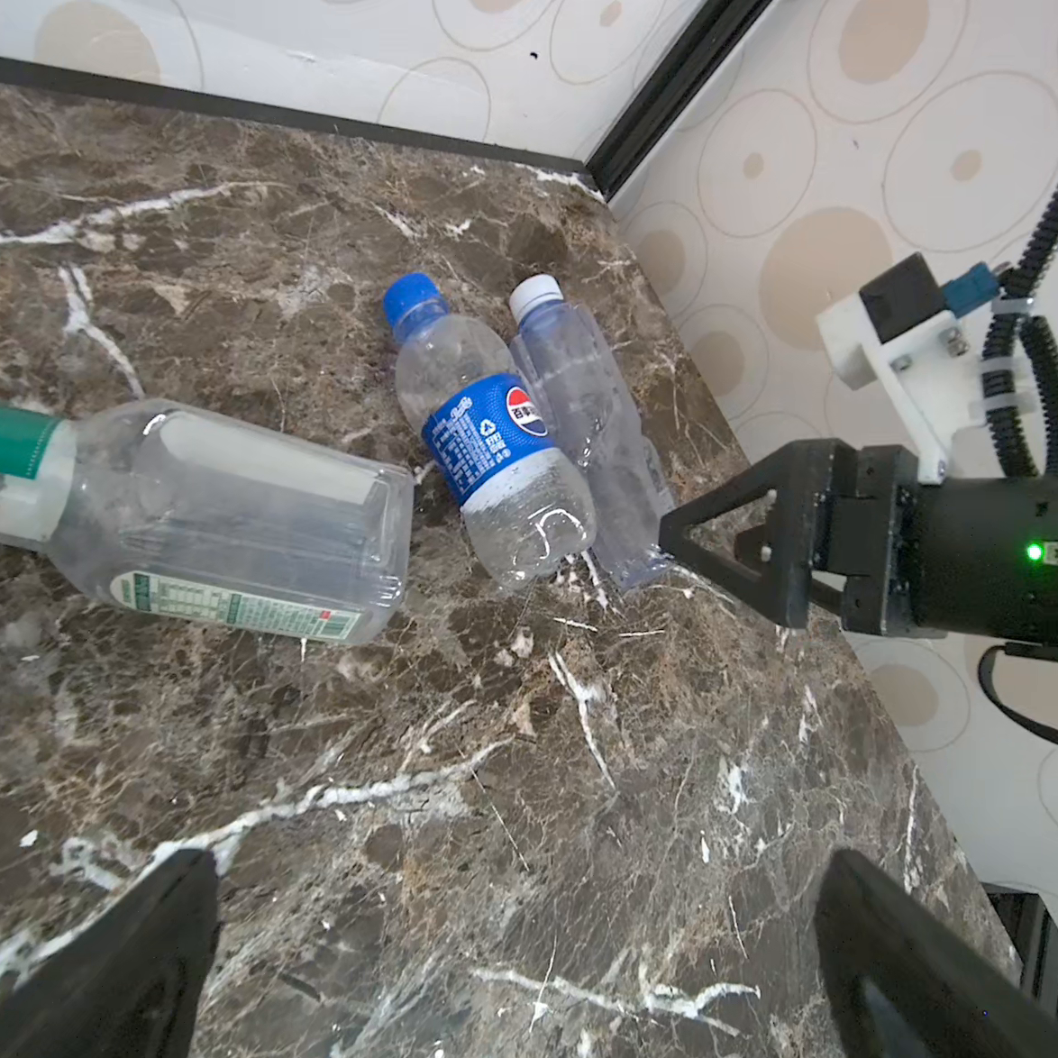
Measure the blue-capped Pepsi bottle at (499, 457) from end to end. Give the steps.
True span ≈ 15.7 cm
Edges: (407, 275), (554, 565)
Apparent span = sqrt((554 - 407)^2 + (565 - 275)^2) = 325 px
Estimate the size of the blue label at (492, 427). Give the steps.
True span ≈ 5.3 cm
Edges: (438, 463), (533, 402)
Apparent span = sqrt((533 - 438)^2 + (463 - 402)^2) = 113 px
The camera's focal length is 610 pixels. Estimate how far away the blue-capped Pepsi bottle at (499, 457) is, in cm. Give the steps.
Distance = focal length * true span / apparent span = 610 * 15.7 / 325 = 29.5 cm
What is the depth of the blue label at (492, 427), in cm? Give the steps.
Distance = focal length * true span / apparent span = 610 * 5.3 / 113 = 28.6 cm
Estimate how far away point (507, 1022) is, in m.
0.238
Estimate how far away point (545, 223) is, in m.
0.472
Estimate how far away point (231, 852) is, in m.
0.208
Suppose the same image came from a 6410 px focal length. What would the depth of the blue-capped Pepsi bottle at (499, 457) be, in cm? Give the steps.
Distance = focal length * true span / apparent span = 6410 * 15.7 / 325 = 309.7 cm
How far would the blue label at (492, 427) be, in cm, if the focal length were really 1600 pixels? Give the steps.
Distance = focal length * true span / apparent span = 1600 * 5.3 / 113 = 75.0 cm
